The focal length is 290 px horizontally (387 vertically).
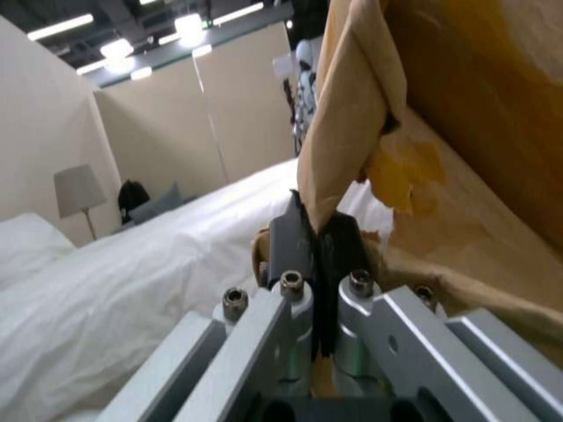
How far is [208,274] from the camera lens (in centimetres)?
65.7

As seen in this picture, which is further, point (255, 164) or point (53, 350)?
point (255, 164)

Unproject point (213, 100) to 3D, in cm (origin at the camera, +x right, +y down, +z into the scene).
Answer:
(-80.4, -98.7, 337.2)

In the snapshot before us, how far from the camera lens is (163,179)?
10.553 ft

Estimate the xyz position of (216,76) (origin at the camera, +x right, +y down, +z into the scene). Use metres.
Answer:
(-0.777, -1.212, 3.404)

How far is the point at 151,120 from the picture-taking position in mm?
3236

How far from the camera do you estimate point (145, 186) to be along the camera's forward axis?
10.425 ft

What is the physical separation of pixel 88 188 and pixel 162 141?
1.283m

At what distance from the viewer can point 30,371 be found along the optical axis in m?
0.587

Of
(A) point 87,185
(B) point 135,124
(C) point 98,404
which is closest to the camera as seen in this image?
(C) point 98,404

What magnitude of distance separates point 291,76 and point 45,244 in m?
2.775

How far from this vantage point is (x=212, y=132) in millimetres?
3343

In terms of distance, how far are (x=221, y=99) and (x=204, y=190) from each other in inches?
32.94

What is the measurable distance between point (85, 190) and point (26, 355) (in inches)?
67.37

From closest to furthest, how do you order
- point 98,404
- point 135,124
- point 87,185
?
1. point 98,404
2. point 87,185
3. point 135,124

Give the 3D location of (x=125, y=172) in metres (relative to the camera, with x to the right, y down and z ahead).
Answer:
(-1.724, -0.332, 3.150)

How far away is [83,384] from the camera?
22.87 inches

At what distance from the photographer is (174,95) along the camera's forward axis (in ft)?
10.833

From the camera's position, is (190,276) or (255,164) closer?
(190,276)

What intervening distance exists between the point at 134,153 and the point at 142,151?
8.2 cm

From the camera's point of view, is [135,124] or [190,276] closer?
[190,276]

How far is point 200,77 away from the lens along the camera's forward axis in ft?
11.059

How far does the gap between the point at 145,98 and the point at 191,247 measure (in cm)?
306.9
